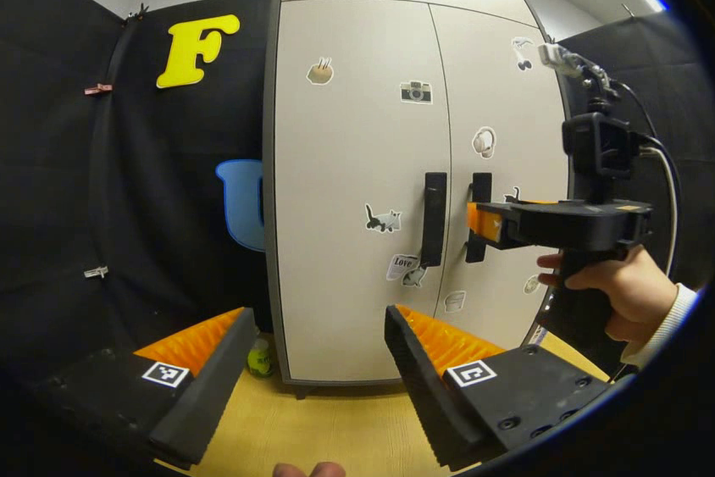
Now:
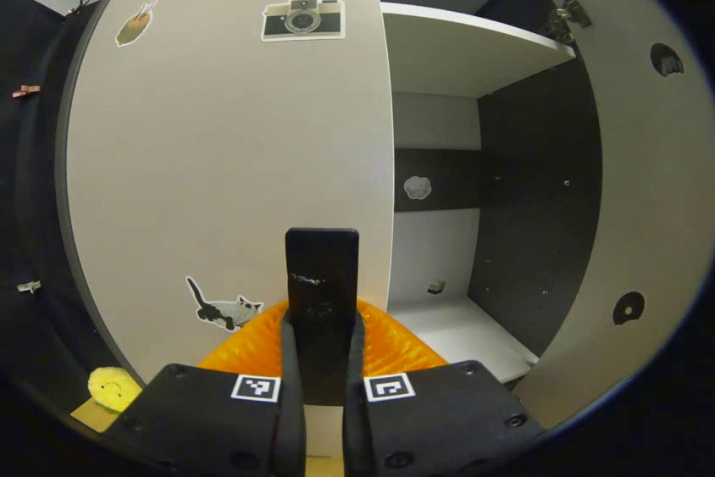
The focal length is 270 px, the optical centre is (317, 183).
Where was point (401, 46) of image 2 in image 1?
hidden
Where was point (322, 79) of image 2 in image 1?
[426, 119]
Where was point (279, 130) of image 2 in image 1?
[411, 138]
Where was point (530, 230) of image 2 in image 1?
hidden
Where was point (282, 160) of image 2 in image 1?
[412, 150]
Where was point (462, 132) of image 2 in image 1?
hidden
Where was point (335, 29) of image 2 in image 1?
[429, 96]
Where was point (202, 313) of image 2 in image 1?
[369, 224]
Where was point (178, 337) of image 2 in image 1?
[348, 244]
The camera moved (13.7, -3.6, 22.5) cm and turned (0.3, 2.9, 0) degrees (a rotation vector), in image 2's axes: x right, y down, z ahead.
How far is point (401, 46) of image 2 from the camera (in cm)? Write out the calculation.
Match in image 1: hidden, so can't triangulate
Depth by eye ≈ 24.9 cm
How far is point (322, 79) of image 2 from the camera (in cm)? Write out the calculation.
Match in image 1: (426, 119)
Lens distortion: too large to triangulate
Depth by eye ≈ 14.6 cm
